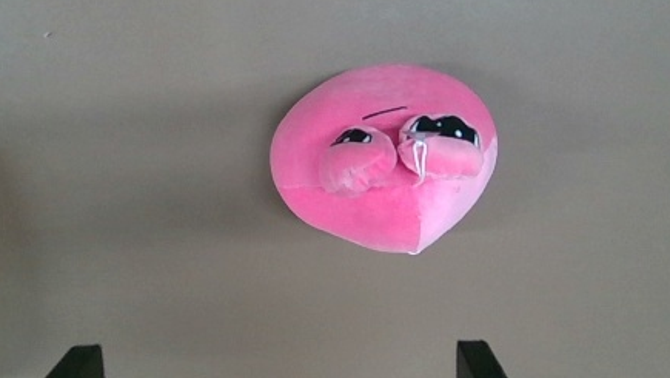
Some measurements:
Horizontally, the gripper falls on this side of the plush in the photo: left
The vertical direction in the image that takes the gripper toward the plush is up.
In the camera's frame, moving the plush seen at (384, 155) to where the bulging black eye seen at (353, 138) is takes 0.7 inches to the left, 0.4 inches up and 0.6 inches forward.
